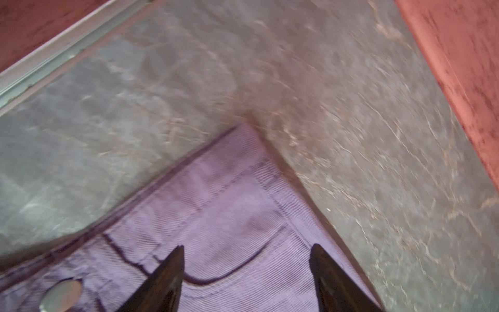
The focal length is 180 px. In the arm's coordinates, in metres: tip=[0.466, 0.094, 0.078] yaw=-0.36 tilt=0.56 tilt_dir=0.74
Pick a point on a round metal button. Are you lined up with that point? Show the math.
Round metal button: pixel (61, 294)
Spot straight below the gripper: (228, 216)
Offset right in the image: about -0.122 m
Offset up in the image: about -0.043 m
Image right, in the arm's axes = (cos(yaw), sin(yaw)) = (cos(-0.36), sin(-0.36)) = (0.936, -0.352)
Image up, in the arm's axes = (-sin(yaw), cos(yaw)) = (0.352, 0.936)
Move = offset right * image right + offset up * image up = -0.122 * (0.936, -0.352) + (-0.043) * (0.352, 0.936) = (-0.129, 0.003) m
Goal = tip + move = (0.466, 0.094) + (-0.129, 0.003) = (0.337, 0.097) m
Distance to move = sqrt((-0.129)^2 + 0.003^2) = 0.129 m
Lined up (within 0.02 m)? 0.129 >= 0.02, so no
